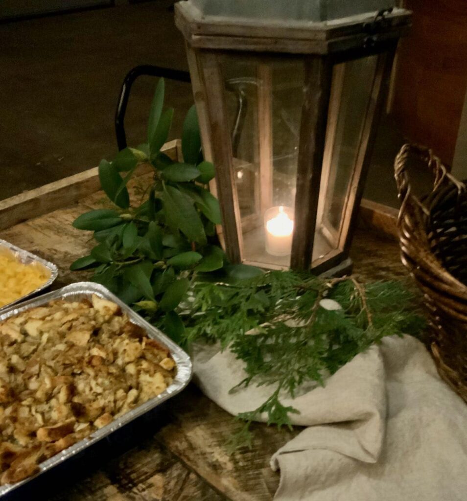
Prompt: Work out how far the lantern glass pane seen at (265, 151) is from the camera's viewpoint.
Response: roughly 116.2 cm

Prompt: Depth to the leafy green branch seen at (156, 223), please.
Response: roughly 116.1 cm

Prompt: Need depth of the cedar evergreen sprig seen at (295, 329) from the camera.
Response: roughly 103.6 cm

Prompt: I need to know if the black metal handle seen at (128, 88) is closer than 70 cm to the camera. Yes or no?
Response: no

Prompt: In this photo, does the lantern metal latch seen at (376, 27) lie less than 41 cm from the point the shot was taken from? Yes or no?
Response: no

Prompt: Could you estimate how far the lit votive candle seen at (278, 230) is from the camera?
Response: roughly 117.8 cm

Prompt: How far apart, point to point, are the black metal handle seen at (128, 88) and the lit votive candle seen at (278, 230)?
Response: roughly 35.0 cm

